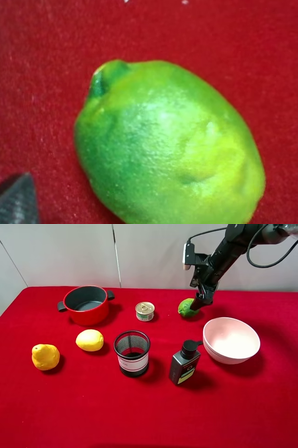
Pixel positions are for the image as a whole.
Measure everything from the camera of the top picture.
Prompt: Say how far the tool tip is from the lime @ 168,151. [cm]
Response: The gap is 1.7 cm.

